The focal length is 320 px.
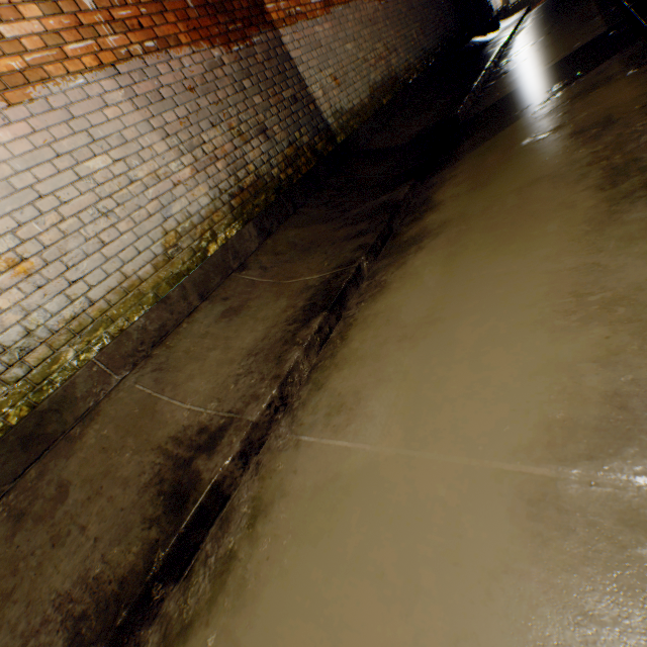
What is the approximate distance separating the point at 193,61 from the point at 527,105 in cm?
332

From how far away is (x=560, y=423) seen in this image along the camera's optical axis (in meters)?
0.82

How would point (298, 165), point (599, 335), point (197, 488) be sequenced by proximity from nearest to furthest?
1. point (599, 335)
2. point (197, 488)
3. point (298, 165)

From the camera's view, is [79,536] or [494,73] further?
[494,73]

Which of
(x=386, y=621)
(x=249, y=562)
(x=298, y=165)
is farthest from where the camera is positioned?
(x=298, y=165)

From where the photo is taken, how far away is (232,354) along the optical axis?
7.23 ft

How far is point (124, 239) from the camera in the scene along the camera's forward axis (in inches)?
103

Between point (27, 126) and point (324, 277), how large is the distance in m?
2.34

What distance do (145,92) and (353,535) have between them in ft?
12.3

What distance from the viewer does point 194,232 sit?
119 inches

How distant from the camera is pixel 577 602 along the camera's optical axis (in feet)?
1.92

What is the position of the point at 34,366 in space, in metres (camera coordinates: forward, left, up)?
(2.12, 1.89, -0.28)

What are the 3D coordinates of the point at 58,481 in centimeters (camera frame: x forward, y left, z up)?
(181, 148, -88)

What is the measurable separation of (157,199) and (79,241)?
0.74 metres

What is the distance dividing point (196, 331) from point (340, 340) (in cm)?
128

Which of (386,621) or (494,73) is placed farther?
(494,73)

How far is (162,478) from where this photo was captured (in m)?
1.57

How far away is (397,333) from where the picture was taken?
1.55 m

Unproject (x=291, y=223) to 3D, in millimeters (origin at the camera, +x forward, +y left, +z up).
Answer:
(3520, 346, 1083)

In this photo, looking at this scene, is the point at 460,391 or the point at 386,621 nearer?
the point at 386,621

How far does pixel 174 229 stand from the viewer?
2904 mm

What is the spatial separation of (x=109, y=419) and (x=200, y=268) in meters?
1.41

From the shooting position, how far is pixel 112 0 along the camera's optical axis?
110 inches
